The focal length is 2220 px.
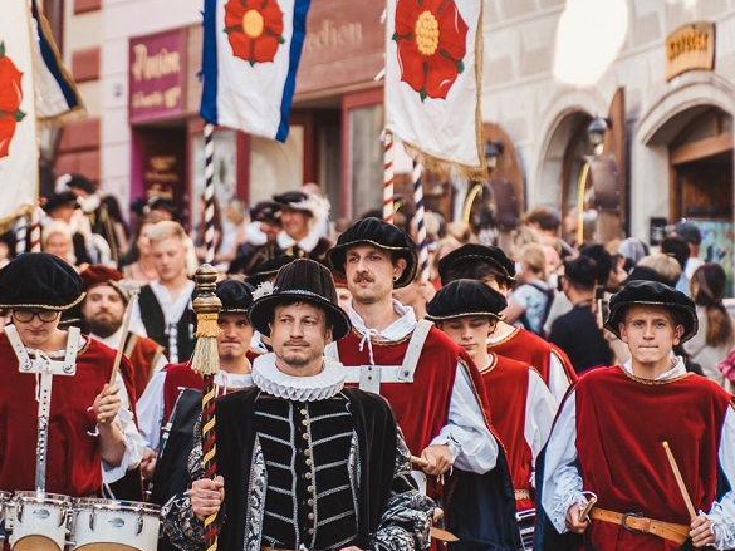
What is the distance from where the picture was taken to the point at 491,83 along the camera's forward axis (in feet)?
81.6

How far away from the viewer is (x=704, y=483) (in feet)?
25.4

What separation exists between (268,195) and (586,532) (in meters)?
20.7

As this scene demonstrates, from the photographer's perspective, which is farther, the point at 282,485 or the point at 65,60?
the point at 65,60

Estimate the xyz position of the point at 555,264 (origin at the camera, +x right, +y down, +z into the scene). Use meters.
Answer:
(1.33, -0.08, 15.68)

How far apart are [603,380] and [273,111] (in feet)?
14.2

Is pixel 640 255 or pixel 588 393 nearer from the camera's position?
pixel 588 393

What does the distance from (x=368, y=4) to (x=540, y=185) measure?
3433 mm

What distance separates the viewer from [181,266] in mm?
12464

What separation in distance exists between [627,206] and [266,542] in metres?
15.6

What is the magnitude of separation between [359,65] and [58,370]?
18105mm

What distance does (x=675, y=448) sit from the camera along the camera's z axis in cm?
769

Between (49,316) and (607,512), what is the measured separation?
2148mm

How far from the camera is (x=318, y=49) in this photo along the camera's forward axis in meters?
27.1

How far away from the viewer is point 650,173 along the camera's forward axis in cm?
2158

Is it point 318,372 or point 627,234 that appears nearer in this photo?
point 318,372

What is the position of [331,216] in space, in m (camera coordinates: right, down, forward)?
(-0.44, -0.72, 27.00)

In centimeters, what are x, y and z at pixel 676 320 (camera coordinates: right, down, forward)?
(108, 16, 781)

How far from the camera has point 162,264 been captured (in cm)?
1237

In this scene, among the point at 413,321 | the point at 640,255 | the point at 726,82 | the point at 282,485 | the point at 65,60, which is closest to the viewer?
the point at 282,485

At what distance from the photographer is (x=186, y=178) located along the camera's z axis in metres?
30.4

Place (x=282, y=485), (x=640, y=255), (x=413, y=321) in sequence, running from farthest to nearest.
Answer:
(x=640, y=255) > (x=413, y=321) > (x=282, y=485)

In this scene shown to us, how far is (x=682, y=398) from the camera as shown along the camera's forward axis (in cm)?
774
